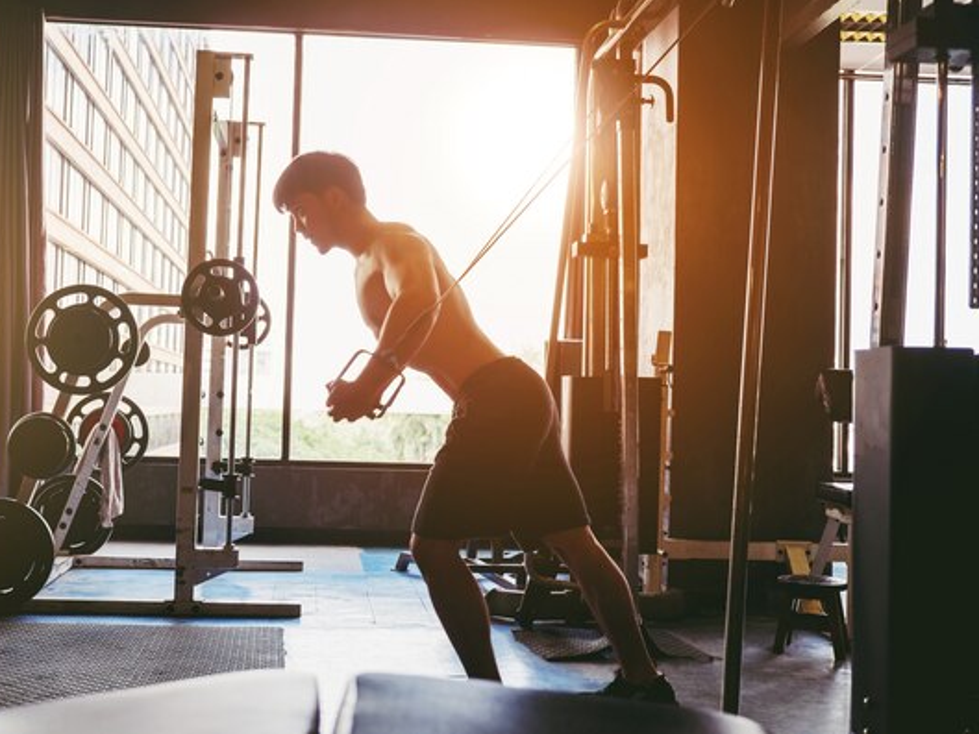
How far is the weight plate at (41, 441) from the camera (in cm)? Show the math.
Opposite edges: (6, 445), (76, 445)
True size ≈ 28.2 cm
Size in pixels = 76 − 6 = 70 px
Focal length ≈ 1000 px
Depth = focal length × true size ÷ size in pixels = 1000 × 28.2 ÷ 70 = 402.9 cm
